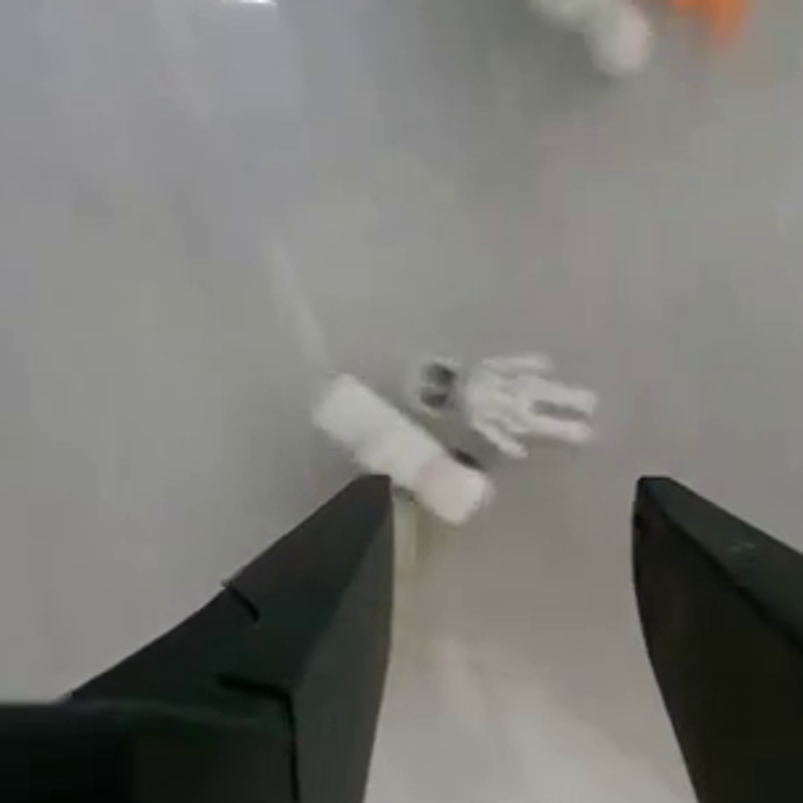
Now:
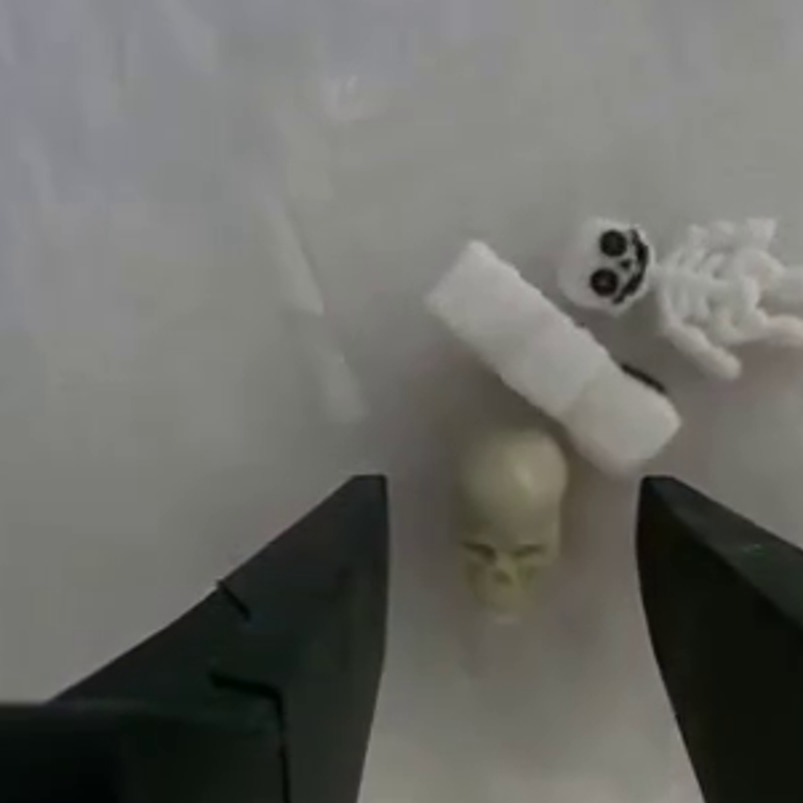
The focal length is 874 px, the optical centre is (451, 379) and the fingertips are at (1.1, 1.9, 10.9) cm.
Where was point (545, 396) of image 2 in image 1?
[396, 474]
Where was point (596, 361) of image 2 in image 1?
[428, 450]
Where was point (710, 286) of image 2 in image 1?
[498, 399]
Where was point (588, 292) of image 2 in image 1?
[420, 402]
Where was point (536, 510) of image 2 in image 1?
[403, 544]
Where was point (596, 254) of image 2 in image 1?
[422, 379]
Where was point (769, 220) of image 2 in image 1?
[535, 356]
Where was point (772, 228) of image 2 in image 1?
[537, 361]
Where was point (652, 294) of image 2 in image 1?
[461, 403]
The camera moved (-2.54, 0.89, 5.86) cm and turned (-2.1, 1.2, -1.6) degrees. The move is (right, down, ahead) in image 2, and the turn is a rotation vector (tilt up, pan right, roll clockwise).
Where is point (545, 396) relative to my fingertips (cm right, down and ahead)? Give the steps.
In image 1: (396, 474)
Lens distortion: small
Without the rotation = (396, 474) rotated by (2.1, -1.2, 1.6) degrees = (376, 440)
Shift in x = 376 - 545 = -169 px
Pixels from centre = 376 - 451 = -75 px
Depth = (focal length · move right - pixels from centre · move ahead) / shift = (874 · (-2.54) - (-75) · 5.86) / (-169) = (-2219.96 - (-439.5)) / (-169) = -1780.46 / (-169) = 10.5 cm
Right of the camera = (x - centre x) · depth / focal length = (545 - 451) · 10.5 / 874 = 1.1 cm
Down from the camera = (y - centre y) · depth / focal length = (396 - 379) · 10.5 / 874 = 0.2 cm
Offset = (right, down, depth) - fingertips = (1.1, 0.2, 10.5) - (1.1, 1.9, 10.9) = (0.0, -1.7, -0.4) cm
Between the fingers? maybe
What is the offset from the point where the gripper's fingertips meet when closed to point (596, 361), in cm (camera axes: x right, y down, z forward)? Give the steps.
In image 1: (428, 450)
Lens distortion: small
Without the rotation = (428, 450) rotated by (2.1, -1.2, 1.6) degrees = (408, 417)
Shift in x = 408 - 596 = -188 px
Pixels from centre = 408 - 451 = -43 px
Depth = (focal length · move right - pixels from centre · move ahead) / shift = (874 · (-2.54) - (-43) · 5.86) / (-188) = (-2219.96 - (-251.98)) / (-188) = -1967.98 / (-188) = 10.5 cm
Right of the camera = (x - centre x) · depth / focal length = (596 - 451) · 10.5 / 874 = 1.7 cm
Down from the camera = (y - centre y) · depth / focal length = (361 - 379) · 10.5 / 874 = -0.2 cm
Offset = (right, down, depth) - fingertips = (1.7, -0.2, 10.5) - (1.1, 1.9, 10.9) = (0.6, -2.1, -0.4) cm
Between the fingers? no
